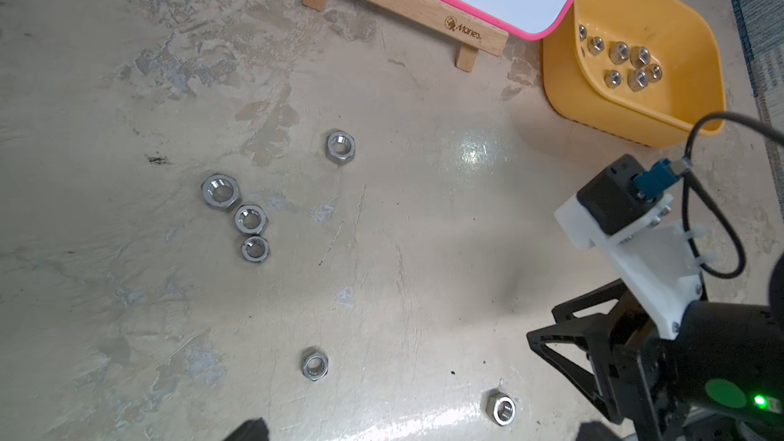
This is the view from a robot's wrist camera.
**Give the along-axis distance from the fingertip plane to the wooden stand at 428,7. Answer in inches. No need to be exact.**
11 in.

**by how far is the wooden stand at 428,7 above or below the gripper axis in the wrist cam image
Answer in inches. No need to be exact.**
Up 5 in.

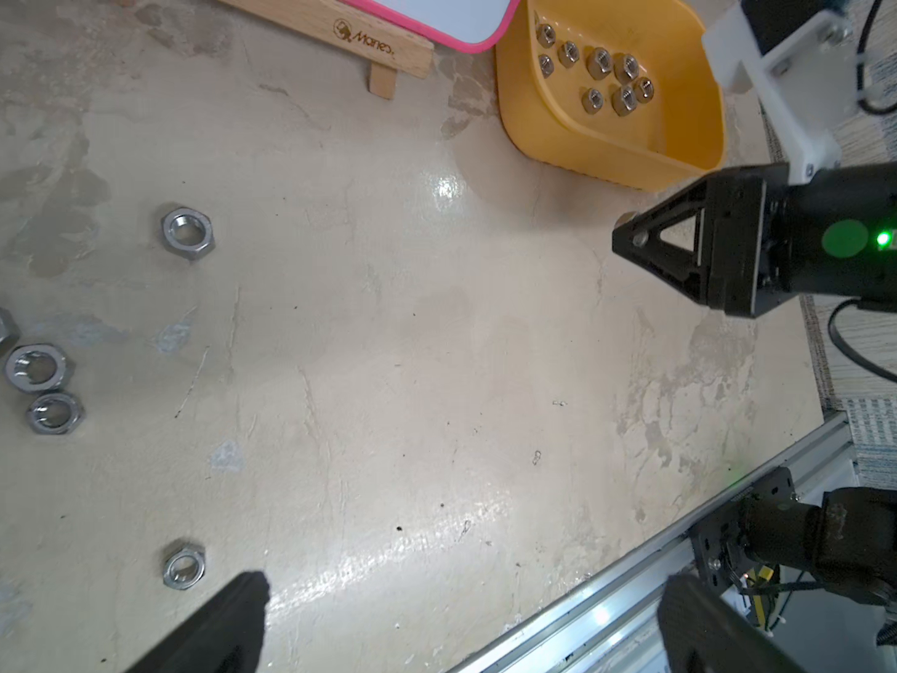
**Give the along-axis distance from the fingertip plane to the small green light at 884,239. Answer in inches. No need to be exact.**
5 in.

**by how far is the small green light at 884,239 above or below the gripper axis in the wrist cam image
Answer in inches. No need to be exact.**
Up 2 in.

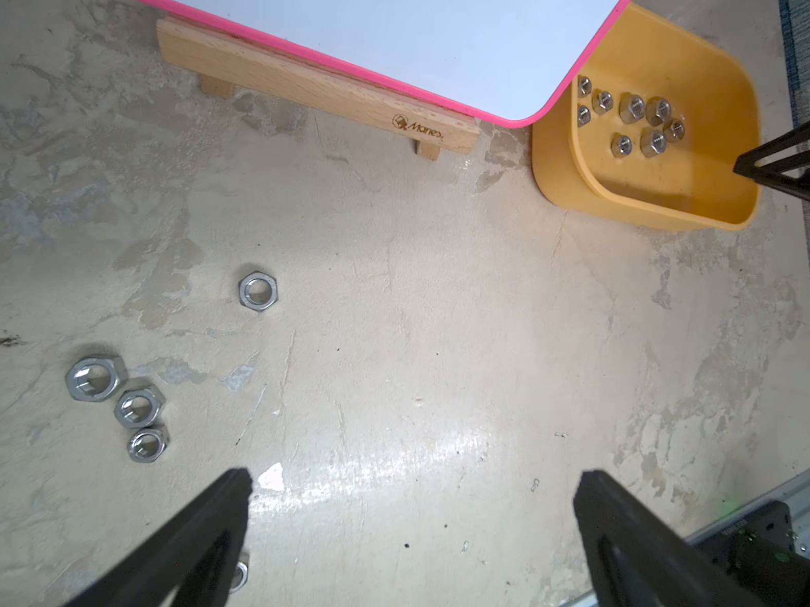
**Give the along-axis distance from the fingertip plane to the wooden stand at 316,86. Answer in inches. No need to be exact.**
7 in.

**by how far is the wooden stand above or below the gripper axis in the wrist cam image
Answer in inches. No need to be exact.**
Up 4 in.

